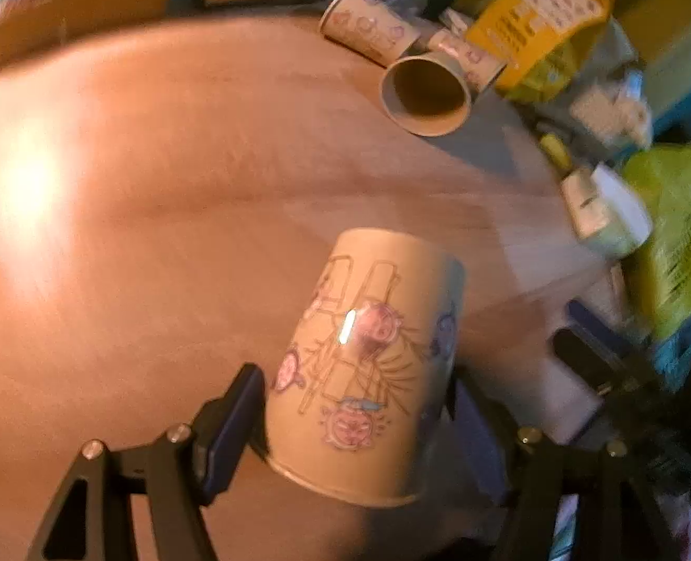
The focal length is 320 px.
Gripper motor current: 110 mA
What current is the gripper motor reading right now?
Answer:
The gripper motor current is 110 mA.
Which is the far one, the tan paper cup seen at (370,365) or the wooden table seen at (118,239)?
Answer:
The wooden table.
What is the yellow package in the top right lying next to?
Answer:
It is lying next to a group of paper cups.
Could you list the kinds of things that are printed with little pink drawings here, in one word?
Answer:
Cups
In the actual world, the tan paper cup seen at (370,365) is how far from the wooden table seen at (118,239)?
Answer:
Approximately 146 mm.
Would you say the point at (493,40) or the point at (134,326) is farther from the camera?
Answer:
The point at (493,40).
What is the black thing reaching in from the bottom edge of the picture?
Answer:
It is a black gripper with two jaws.
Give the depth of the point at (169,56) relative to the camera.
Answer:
Approximately 187 mm.
